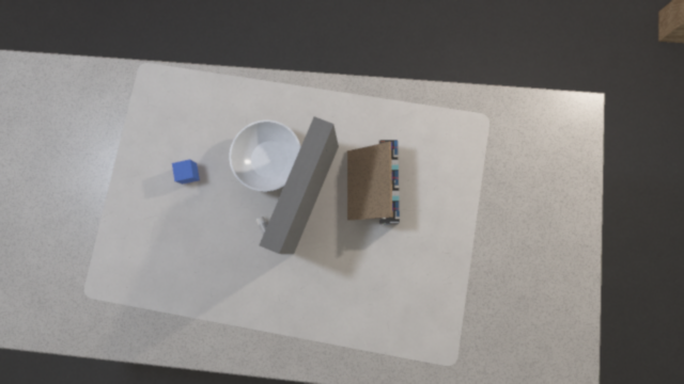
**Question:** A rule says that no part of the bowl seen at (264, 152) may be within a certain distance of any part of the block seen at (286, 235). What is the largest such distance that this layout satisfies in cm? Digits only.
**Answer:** 1

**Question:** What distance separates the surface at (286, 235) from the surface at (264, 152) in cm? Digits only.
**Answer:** 21

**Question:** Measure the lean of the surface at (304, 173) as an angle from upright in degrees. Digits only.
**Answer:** 90

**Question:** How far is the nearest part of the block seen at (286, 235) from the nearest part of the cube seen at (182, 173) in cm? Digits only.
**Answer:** 17

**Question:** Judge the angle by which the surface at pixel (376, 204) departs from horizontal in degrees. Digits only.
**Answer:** 41

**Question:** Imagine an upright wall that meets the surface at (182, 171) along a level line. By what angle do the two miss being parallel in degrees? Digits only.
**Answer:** 90

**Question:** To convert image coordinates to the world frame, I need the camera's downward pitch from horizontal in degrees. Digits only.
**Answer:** 81

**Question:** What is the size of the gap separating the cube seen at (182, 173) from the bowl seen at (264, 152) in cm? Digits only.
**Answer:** 7

